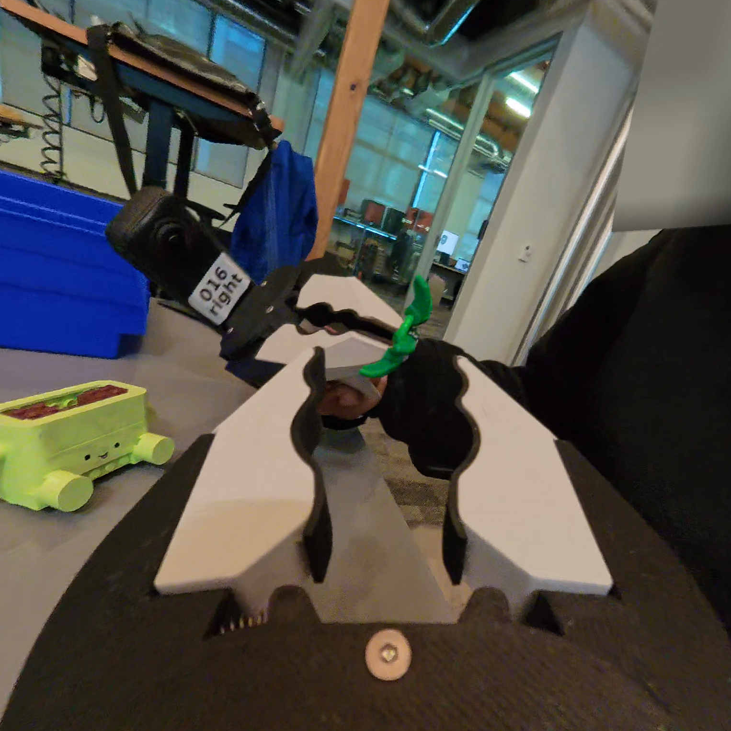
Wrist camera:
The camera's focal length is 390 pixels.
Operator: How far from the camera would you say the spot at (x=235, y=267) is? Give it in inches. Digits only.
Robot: 10.7
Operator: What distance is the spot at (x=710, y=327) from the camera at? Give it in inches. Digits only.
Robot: 9.1
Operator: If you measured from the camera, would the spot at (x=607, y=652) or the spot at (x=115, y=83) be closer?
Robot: spot at (x=607, y=652)
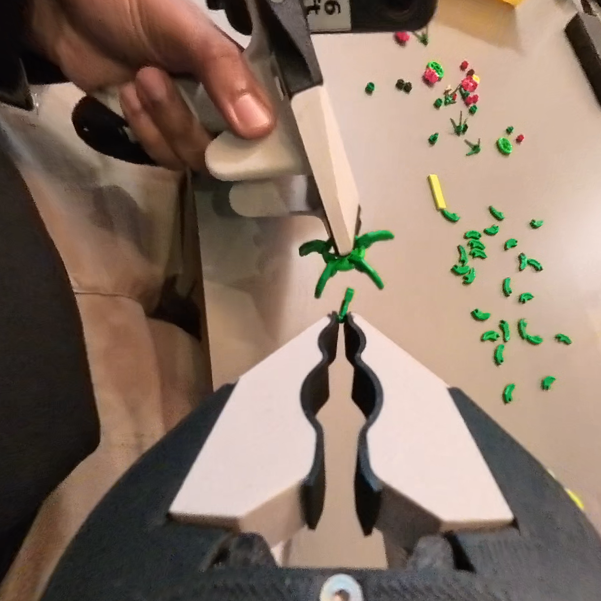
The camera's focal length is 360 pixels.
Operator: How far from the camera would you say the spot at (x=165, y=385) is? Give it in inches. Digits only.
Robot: 9.3
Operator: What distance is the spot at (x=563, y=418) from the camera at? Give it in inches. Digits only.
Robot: 10.9
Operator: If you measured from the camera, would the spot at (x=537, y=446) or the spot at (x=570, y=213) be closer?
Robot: spot at (x=537, y=446)
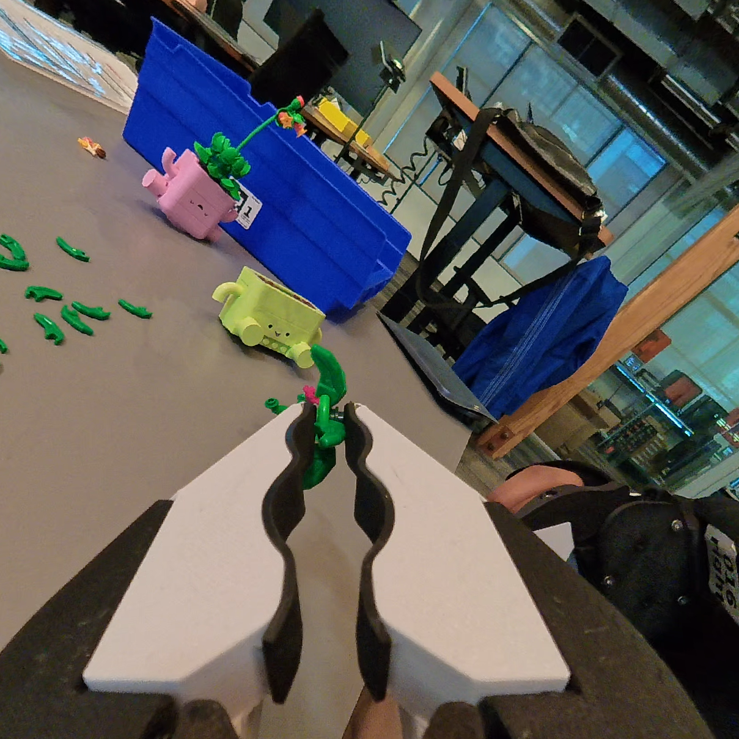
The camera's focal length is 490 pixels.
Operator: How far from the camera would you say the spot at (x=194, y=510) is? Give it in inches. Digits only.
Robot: 3.4
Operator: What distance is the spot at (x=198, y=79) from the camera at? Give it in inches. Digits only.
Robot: 19.0
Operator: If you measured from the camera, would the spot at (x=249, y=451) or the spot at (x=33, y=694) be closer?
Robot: spot at (x=33, y=694)
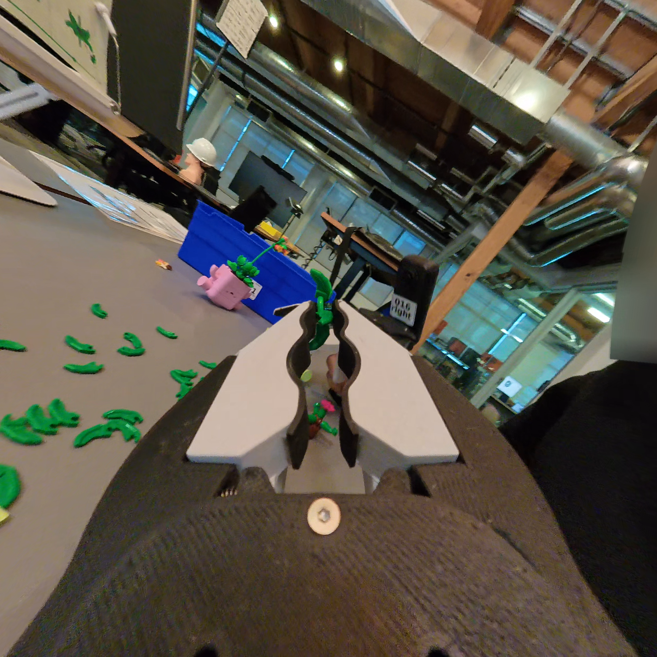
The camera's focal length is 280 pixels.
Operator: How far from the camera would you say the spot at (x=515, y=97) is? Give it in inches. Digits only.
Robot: 81.3
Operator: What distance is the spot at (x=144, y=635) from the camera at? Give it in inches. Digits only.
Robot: 1.5
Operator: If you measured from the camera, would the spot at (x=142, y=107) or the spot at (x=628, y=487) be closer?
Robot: spot at (x=628, y=487)
